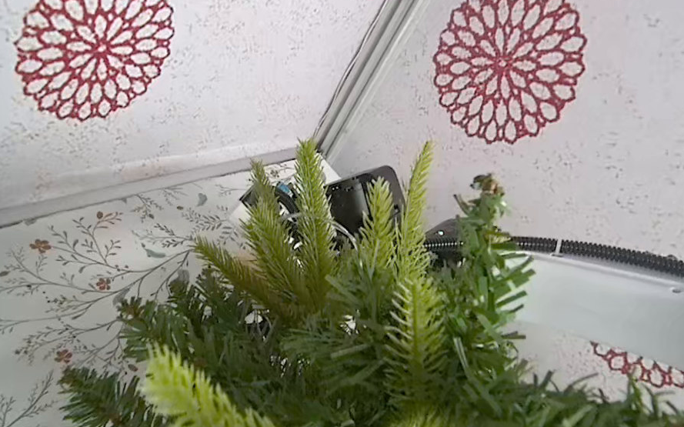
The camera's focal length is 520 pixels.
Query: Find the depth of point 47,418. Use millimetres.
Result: Maybe 409 millimetres.
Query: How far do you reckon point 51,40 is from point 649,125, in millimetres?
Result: 673 millimetres
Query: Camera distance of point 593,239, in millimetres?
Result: About 739 millimetres from the camera.
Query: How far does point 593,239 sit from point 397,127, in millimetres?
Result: ~343 millimetres
